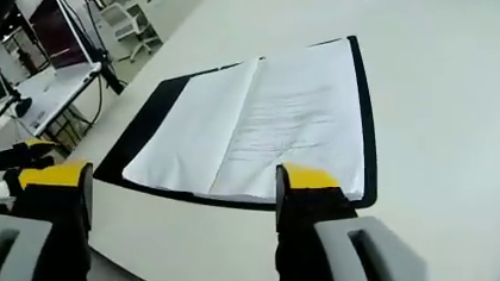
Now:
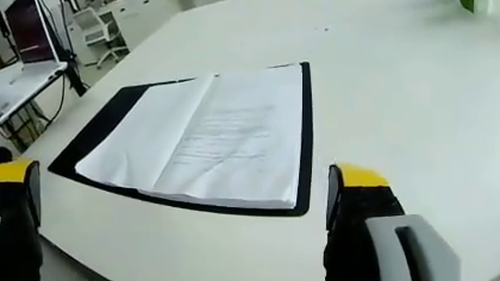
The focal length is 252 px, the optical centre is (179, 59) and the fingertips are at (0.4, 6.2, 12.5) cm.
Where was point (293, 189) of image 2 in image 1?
[360, 178]
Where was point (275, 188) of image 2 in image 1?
[343, 179]
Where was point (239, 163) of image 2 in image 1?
[301, 154]
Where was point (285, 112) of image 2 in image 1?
[342, 92]
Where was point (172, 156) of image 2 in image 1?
[226, 153]
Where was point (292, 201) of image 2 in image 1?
[360, 192]
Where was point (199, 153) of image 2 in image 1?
[255, 146]
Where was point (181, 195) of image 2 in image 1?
[242, 196]
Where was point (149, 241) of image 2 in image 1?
[210, 248]
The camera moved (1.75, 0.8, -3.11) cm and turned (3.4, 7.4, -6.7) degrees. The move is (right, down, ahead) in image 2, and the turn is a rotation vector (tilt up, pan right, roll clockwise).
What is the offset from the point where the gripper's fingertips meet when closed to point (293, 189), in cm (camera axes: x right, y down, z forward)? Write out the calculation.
In image 1: (360, 178)
Lens distortion: too large to triangulate
Depth ~ 22.4 cm
Right of the camera ~ 12.2 cm
Down from the camera ~ 14.1 cm
Offset = (right, down, depth) - fingertips = (12.2, 14.1, 22.4) - (0.4, 6.2, 12.5) = (11.8, 7.9, 9.9) cm
If I closed now, would that point be between the fingertips? no
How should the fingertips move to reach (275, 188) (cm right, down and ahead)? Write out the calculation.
In image 1: (343, 179)
Lens distortion: too large to triangulate
Depth ~ 23.5 cm
Right of the camera ~ 10.5 cm
Down from the camera ~ 14.2 cm
Offset = (right, down, depth) - fingertips = (10.5, 14.2, 23.5) - (0.4, 6.2, 12.5) = (10.1, 8.0, 11.0) cm
If I closed now, would that point be between the fingertips? no
